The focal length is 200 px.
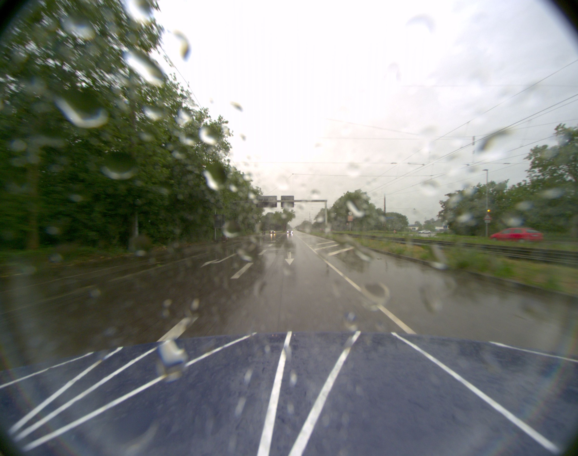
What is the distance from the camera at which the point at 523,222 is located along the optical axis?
33427mm

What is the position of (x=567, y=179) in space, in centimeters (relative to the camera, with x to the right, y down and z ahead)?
(3108, -572, 2273)

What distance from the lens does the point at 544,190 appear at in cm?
2381

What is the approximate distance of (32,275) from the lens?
705cm

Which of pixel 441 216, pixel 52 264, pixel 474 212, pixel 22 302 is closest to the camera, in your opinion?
pixel 22 302

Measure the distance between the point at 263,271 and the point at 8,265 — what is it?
849 centimetres

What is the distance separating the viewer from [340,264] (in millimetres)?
9338

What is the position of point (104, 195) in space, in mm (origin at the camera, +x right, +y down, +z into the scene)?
(-8916, -1686, 9758)

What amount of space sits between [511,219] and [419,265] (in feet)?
145

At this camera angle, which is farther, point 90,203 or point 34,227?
point 90,203

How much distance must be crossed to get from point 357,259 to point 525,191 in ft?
105

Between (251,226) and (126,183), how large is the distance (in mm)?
46161

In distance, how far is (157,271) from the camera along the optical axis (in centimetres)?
820

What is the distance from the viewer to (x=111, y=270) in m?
8.02

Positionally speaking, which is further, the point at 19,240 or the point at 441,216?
the point at 441,216

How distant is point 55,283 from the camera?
6153mm

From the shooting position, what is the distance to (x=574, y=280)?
4883mm

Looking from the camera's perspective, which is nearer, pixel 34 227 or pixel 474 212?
pixel 34 227

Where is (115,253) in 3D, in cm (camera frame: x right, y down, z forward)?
(-934, 127, 1083)

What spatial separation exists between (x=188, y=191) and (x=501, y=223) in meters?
55.3

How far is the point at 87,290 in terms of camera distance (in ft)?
18.6

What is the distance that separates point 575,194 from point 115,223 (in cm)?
4068

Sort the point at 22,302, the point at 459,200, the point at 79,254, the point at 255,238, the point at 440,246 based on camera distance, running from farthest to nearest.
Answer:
the point at 459,200
the point at 255,238
the point at 440,246
the point at 79,254
the point at 22,302
